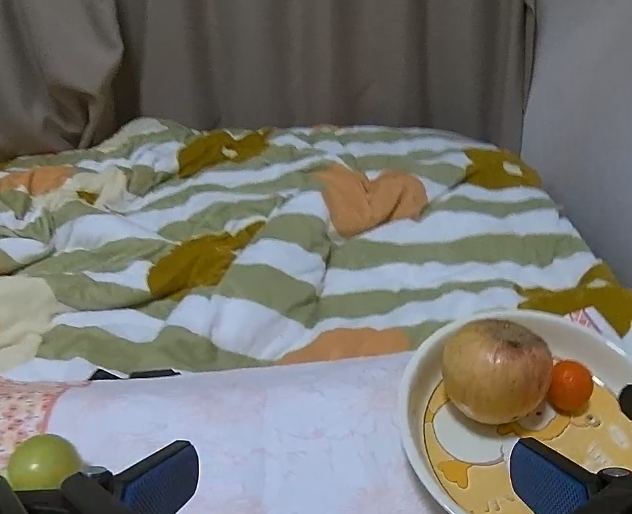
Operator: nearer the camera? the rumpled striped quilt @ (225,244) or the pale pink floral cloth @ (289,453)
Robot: pale pink floral cloth
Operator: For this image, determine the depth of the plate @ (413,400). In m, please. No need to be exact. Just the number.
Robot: 0.30
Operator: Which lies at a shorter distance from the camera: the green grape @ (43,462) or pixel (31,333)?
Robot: green grape @ (43,462)
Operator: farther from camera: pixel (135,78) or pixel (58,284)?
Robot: pixel (135,78)
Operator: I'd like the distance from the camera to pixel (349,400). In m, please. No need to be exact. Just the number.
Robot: 0.33
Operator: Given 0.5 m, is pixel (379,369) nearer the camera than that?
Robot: yep
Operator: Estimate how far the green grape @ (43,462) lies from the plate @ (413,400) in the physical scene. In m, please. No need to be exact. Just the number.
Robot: 0.24
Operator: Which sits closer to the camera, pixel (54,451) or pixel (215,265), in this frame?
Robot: pixel (54,451)
